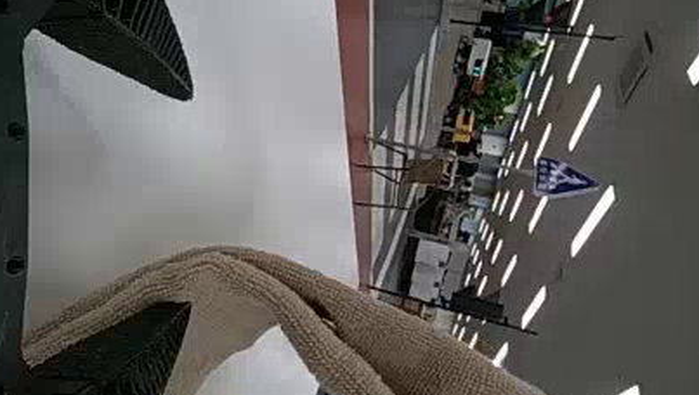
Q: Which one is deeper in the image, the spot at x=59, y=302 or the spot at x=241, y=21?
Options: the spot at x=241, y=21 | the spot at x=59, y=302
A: the spot at x=241, y=21
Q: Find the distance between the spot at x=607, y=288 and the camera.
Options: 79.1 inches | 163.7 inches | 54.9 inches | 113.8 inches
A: 163.7 inches
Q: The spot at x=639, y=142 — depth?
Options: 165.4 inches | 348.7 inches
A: 165.4 inches
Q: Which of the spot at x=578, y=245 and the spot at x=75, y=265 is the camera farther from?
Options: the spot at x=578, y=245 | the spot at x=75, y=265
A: the spot at x=578, y=245
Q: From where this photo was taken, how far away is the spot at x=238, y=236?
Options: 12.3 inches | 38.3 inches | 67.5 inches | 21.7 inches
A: 12.3 inches
